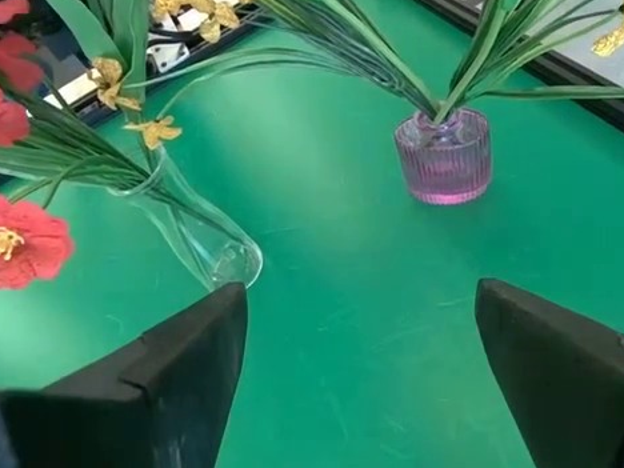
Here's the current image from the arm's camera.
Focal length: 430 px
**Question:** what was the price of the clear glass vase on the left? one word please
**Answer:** unknown

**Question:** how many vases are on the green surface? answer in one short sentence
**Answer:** there are two vases on the green surface.

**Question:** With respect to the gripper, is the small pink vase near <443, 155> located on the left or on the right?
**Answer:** right

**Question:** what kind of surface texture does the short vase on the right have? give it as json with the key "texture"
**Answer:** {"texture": "vertical ribs"}

